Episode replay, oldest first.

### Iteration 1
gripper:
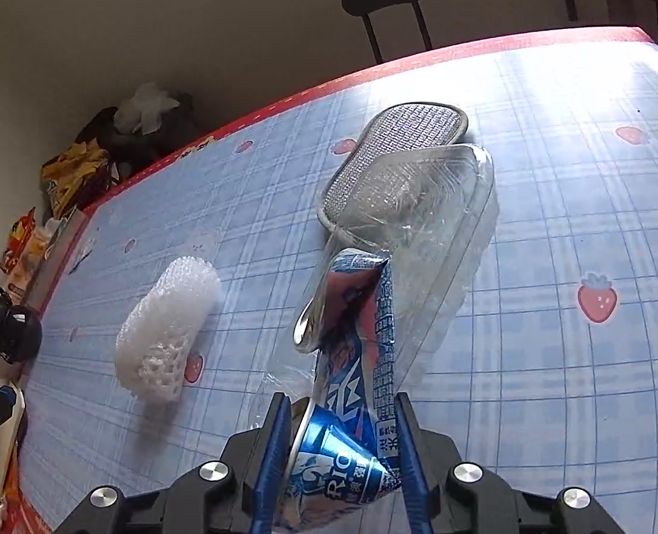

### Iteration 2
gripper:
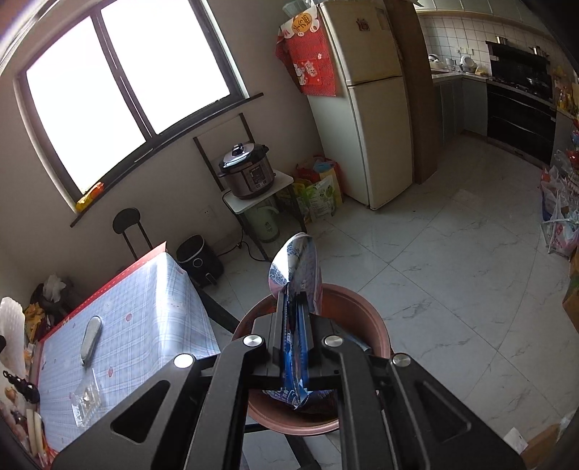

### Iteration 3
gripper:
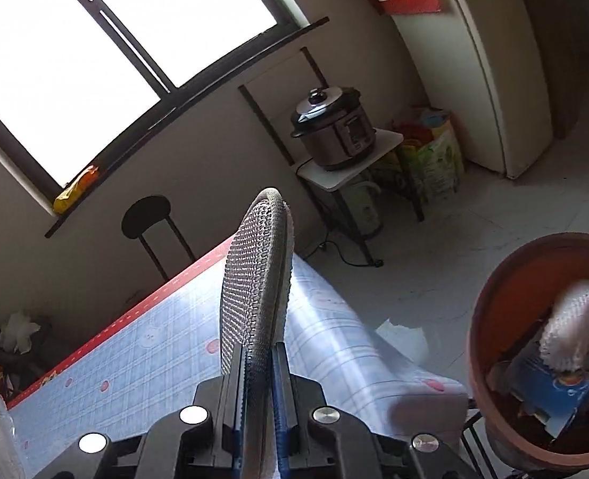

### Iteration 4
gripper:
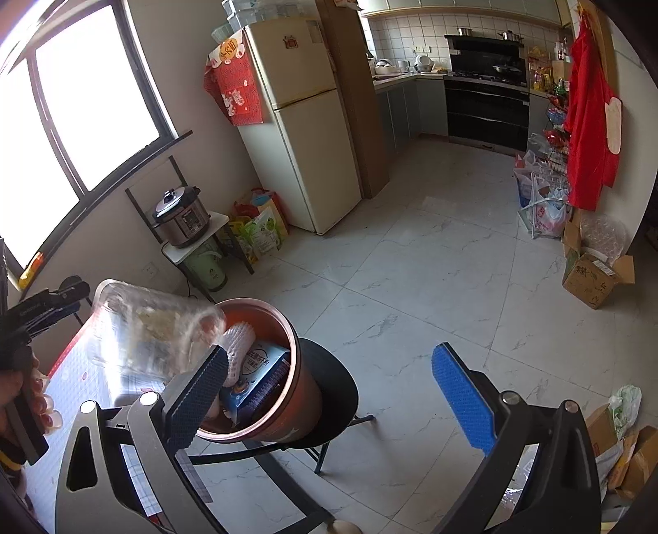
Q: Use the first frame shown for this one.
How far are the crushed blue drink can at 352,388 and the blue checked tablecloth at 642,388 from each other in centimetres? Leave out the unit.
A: 15.0
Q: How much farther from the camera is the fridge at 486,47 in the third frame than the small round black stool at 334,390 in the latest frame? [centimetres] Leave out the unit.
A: 35.4
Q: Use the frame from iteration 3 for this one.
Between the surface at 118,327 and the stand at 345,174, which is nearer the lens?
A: surface at 118,327
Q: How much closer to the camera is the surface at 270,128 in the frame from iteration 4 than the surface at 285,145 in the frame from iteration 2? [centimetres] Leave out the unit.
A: 37.8
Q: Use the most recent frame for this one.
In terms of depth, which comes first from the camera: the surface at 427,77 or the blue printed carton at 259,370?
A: blue printed carton at 259,370
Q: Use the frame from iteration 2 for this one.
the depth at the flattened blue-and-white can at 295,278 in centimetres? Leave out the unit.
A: 12.0
